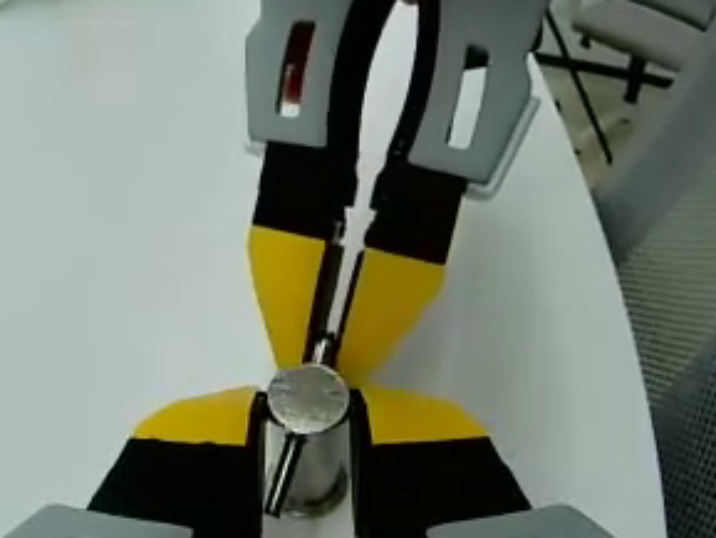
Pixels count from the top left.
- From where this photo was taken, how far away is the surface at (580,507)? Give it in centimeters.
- 16.5 cm.
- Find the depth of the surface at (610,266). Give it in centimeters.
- 24.8 cm.
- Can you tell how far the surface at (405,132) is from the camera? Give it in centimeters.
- 13.1 cm.
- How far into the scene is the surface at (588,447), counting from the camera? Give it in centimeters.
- 18.2 cm.
